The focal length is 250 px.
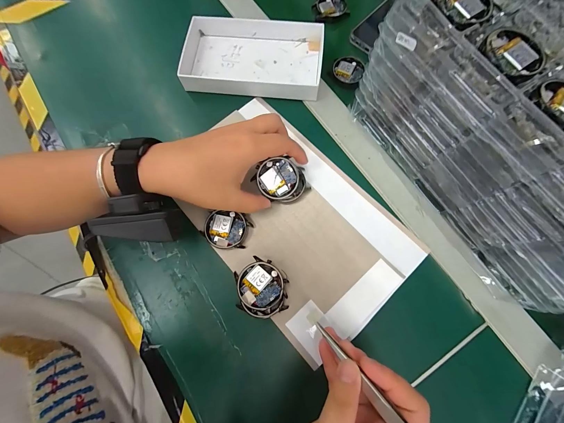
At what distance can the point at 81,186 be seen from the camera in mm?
224

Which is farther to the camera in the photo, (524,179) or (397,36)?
(397,36)

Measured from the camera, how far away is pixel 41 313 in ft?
0.769

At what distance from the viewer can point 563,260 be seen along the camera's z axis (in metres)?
0.198

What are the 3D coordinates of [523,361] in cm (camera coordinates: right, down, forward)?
(23.4, 14.5, 24.1)

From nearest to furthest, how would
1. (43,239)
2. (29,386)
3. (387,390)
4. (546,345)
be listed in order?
(387,390)
(29,386)
(546,345)
(43,239)

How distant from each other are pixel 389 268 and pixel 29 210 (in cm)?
36.9

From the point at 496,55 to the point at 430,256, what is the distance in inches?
7.27

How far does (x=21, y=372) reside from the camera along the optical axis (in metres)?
0.191

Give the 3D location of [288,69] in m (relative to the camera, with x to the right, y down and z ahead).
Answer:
(0.009, -0.191, 0.333)

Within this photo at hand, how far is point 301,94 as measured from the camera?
12.29 inches

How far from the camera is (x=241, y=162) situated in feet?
0.712

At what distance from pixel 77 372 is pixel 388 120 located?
397mm

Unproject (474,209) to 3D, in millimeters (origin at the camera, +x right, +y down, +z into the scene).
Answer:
(181, -2, 233)

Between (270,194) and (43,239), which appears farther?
(43,239)

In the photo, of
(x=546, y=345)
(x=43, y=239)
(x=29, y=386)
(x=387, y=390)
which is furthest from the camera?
(x=43, y=239)

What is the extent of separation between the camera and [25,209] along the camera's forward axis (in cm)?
24.5

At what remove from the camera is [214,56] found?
34.2 centimetres

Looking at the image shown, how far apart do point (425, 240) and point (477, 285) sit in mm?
65

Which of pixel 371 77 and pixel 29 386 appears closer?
pixel 29 386

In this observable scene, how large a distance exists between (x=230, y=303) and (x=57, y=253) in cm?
90.9

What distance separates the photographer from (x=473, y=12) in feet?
0.650

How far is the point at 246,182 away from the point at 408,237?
0.188m
